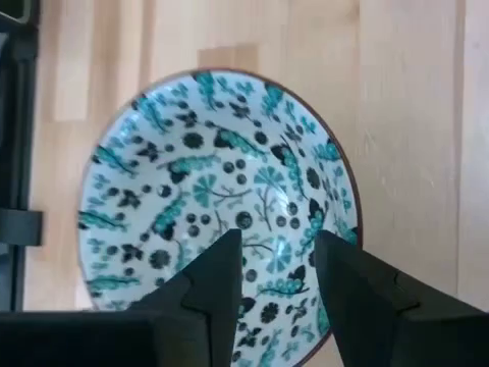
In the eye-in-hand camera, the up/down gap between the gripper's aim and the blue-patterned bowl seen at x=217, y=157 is 1.2 centimetres up.
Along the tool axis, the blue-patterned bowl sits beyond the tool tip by 6.1 centimetres.
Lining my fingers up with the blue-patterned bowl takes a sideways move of 2.5 centimetres to the left.
